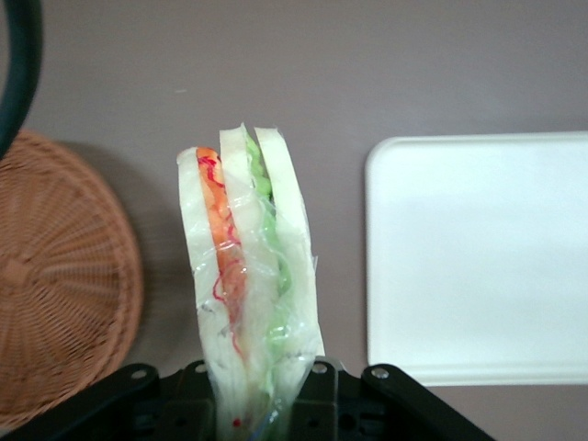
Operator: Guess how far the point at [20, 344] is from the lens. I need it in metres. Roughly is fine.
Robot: I'd estimate 0.38 m.
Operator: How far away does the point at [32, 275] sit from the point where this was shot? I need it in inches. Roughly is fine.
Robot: About 15 in.
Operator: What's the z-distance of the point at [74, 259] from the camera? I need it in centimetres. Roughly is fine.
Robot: 37 cm or so.
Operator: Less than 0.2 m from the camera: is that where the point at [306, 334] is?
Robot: yep
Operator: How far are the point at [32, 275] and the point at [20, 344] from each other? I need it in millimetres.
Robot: I get 78 mm.
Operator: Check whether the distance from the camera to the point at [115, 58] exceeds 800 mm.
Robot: nope
